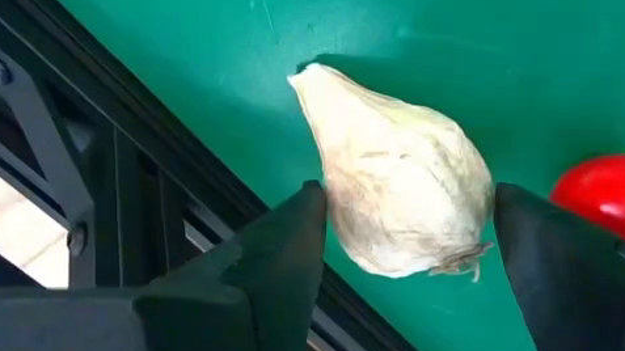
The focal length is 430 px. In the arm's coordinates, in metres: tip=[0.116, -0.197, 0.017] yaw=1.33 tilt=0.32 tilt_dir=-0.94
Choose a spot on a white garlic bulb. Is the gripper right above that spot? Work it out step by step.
White garlic bulb: pixel (401, 187)
Going straight down, the gripper lands at: (412, 199)
Error right in the image: about -0.002 m
Error up in the image: about 0.009 m
Image right, in the arm's axes = (cos(yaw), sin(yaw)) = (cos(1.33), sin(1.33)) = (0.238, 0.971)
Image up, in the arm's axes = (-sin(yaw), cos(yaw)) = (-0.971, 0.238)
Move = error right * image right + error up * image up = -0.002 * (0.238, 0.971) + 0.009 * (-0.971, 0.238) = (-0.009, 0.000) m
Target = tip + move = (0.116, -0.197) + (-0.009, 0.000) = (0.107, -0.197) m
Length of the move = sqrt((-0.009)^2 + 0.000^2) = 0.009 m
Lined up (within 0.02 m)? 0.009 < 0.02, so yes
